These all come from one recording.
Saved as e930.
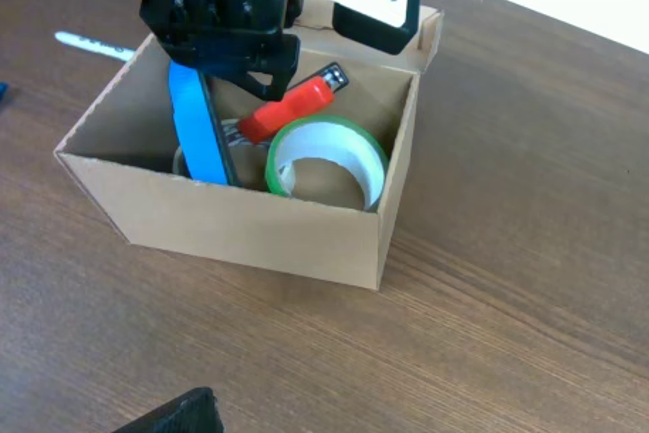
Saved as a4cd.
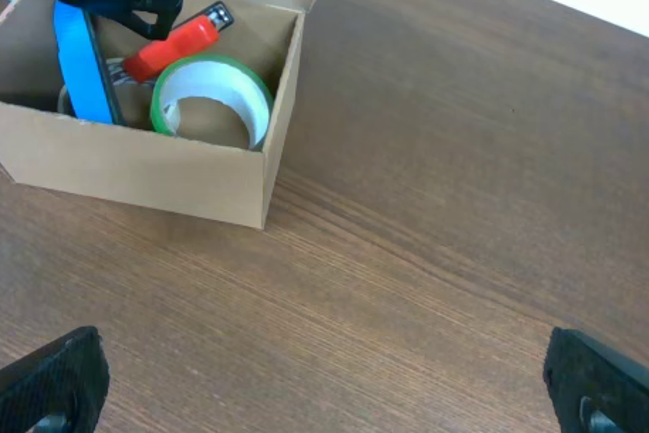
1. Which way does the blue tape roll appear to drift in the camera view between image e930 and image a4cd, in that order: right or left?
left
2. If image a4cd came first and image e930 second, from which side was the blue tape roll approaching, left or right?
left
